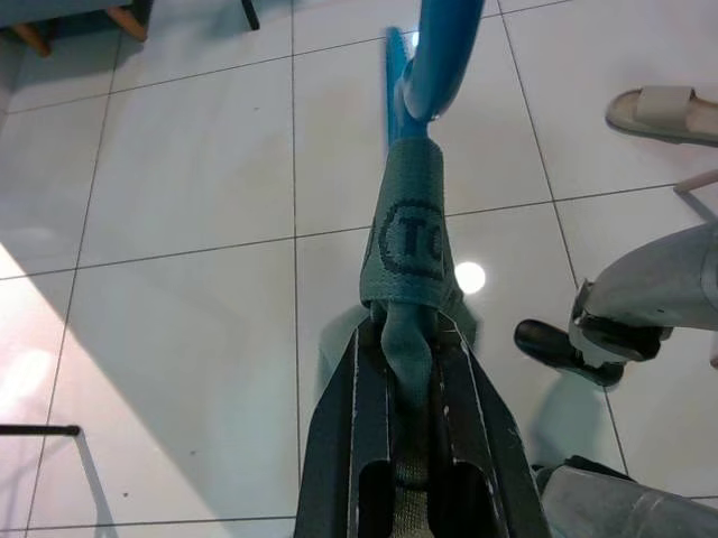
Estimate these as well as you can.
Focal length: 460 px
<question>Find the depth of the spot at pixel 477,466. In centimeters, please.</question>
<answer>The depth is 6.6 centimeters.</answer>
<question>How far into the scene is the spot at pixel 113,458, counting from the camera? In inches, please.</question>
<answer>Depth: 35.5 inches.</answer>
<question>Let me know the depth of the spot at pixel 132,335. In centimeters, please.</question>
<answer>Somewhere near 97.6 centimeters.</answer>
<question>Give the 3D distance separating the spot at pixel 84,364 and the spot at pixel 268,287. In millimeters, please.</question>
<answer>The distance is about 423 millimeters.</answer>
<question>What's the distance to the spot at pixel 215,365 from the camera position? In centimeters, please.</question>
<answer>The depth is 93.4 centimeters.</answer>
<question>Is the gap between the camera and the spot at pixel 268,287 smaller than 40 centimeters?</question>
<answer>no</answer>
